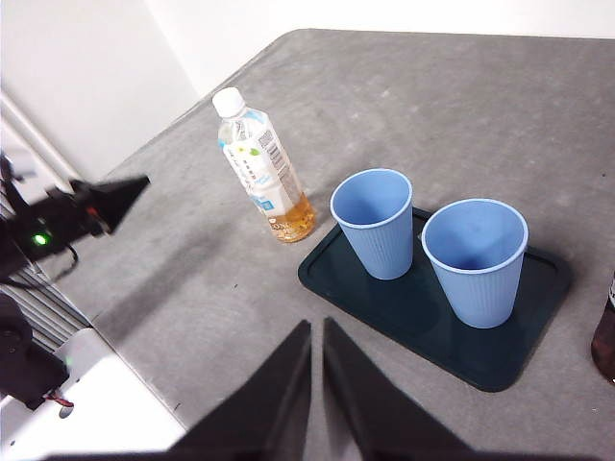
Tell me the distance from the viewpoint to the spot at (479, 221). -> 0.399 meters
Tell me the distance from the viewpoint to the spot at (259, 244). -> 0.599 meters
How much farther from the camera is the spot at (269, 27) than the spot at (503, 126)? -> 0.485 meters
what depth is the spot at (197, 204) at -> 0.709 meters
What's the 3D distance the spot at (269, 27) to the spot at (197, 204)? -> 0.600 meters
